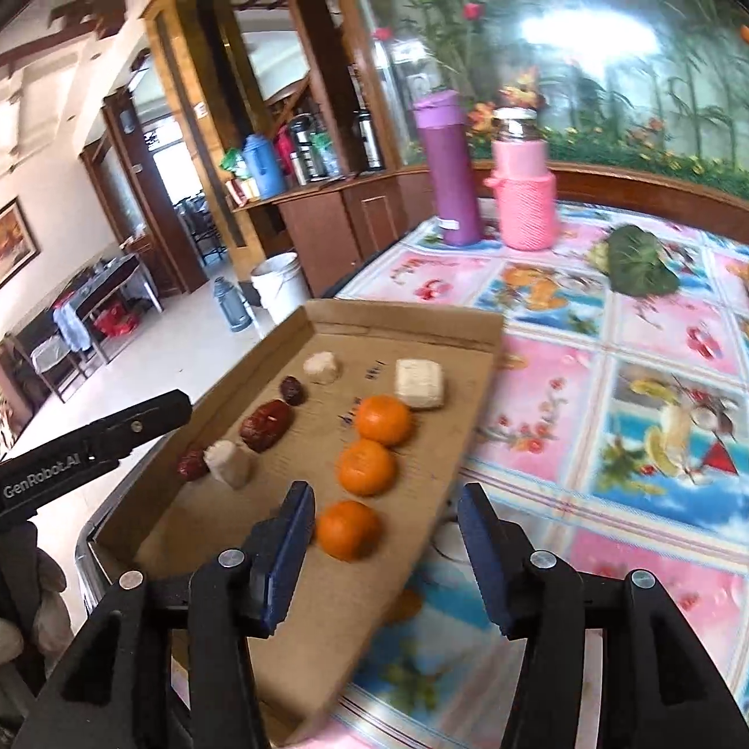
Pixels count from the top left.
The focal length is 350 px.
I'm trying to tell which is farther from the camera, the pale fruit chunk at (419, 378) or the purple flask.
=> The purple flask
I'm trying to tell which is farther from the camera, the cardboard tray at (166, 526) or the green vegetable at (637, 271).
=> The green vegetable
how far is it the purple flask at (439, 115) to the green vegetable at (637, 271)
=> ~11.6 inches
How wide is the pale fruit chunk at (419, 378), for grasping purposes?
=> ~1.2 inches
